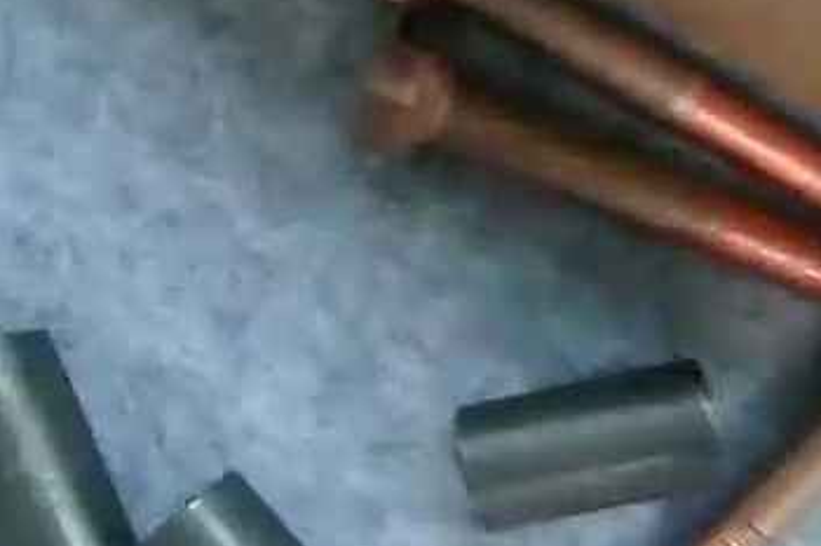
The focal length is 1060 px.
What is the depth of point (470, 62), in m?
0.141
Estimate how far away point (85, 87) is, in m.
0.143
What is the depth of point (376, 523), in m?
0.147
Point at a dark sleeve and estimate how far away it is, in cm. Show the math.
Pixel: (585, 444)
Edge pixels: (459, 468), (713, 421)
Size in the image = sqrt((713 - 459)**2 + (468 - 421)**2) = 258 px
Physical size ~ 3.3 cm
Depth = focal length * physical size / size in the image = 1060 * 3.3 / 258 = 13.6 cm
